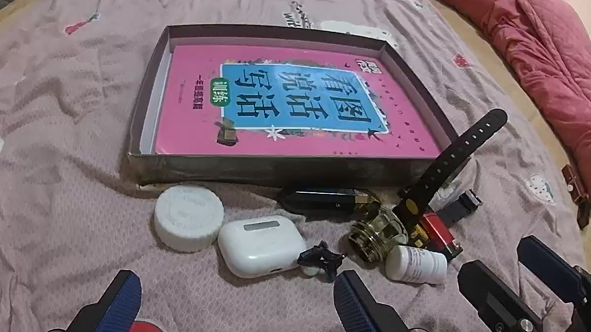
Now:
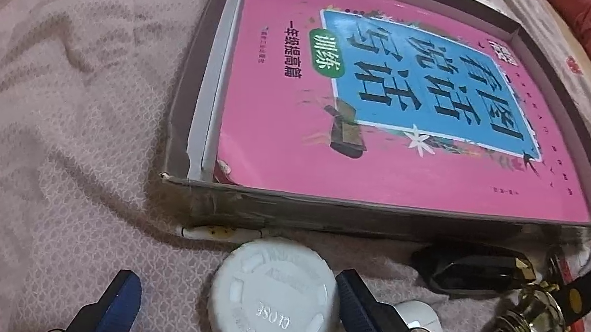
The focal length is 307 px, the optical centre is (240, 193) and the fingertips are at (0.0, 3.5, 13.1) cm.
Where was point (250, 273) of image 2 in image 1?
[173, 198]
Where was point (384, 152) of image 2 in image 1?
[249, 141]
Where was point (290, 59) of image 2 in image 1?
[196, 99]
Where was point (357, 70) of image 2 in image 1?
[238, 99]
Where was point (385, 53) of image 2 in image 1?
[260, 86]
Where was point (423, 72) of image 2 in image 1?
[286, 93]
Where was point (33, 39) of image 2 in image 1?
[36, 94]
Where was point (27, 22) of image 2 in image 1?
[28, 82]
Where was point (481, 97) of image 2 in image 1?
[333, 101]
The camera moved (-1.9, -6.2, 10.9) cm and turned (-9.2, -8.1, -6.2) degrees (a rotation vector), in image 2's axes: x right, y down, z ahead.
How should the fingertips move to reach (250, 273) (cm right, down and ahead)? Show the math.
Same point in image 1: (173, 198)
Lens distortion: small
Corrected for the turn = (173, 198) rotated by (9.2, 8.1, 6.2) degrees = (219, 144)
Shift in y = 144 − 273 = -129 px
Pixels from centre = 144 − 193 = -49 px
Depth = (focal length × move down − pixels from centre × move ahead) / shift = (307 × (-6.2) − (-49) × 10.9) / (-129) = (-1903.4 − (-534.1)) / (-129) = -1369.3 / (-129) = 10.6 cm
Right of the camera = (x − centre x) × depth / focal length = (250 − 240) × 10.6 / 307 = 0.3 cm
Down from the camera = (y − centre y) × depth / focal length = (273 − 193) × 10.6 / 307 = 2.8 cm
From the fingertips = (right, down, depth) − fingertips = (0.3, 2.8, 10.6) − (0.0, 3.5, 13.1) = (0.3, -0.7, -2.5) cm
Between the fingers? maybe
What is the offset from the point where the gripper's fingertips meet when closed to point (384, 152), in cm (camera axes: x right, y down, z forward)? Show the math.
Same point in image 1: (249, 141)
Lens distortion: too large to triangulate
Depth ≈ 13.7 cm
Right of the camera ≈ 7.1 cm
Down from the camera ≈ -2.0 cm
From the fingertips = (right, down, depth) − fingertips = (7.1, -2.0, 13.7) − (0.0, 3.5, 13.1) = (7.1, -5.5, 0.6) cm
Between the fingers? no
